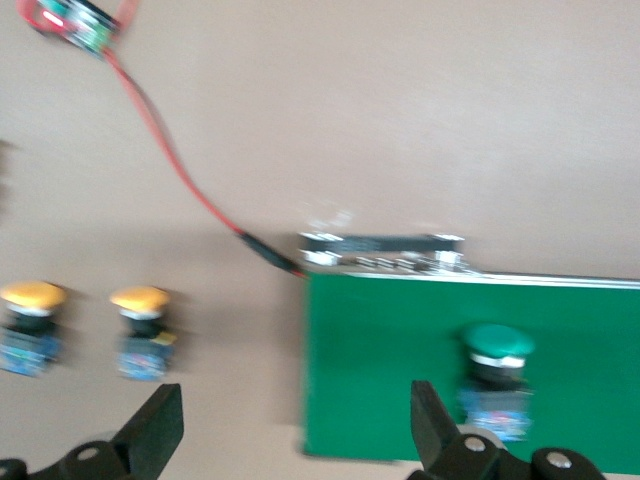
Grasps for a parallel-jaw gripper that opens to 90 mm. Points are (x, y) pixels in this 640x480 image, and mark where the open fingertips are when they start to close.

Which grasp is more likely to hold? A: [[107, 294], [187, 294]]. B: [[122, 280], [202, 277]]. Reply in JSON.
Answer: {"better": "A", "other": "slips"}

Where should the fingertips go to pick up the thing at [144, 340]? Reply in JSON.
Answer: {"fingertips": [[118, 329], [183, 327]]}

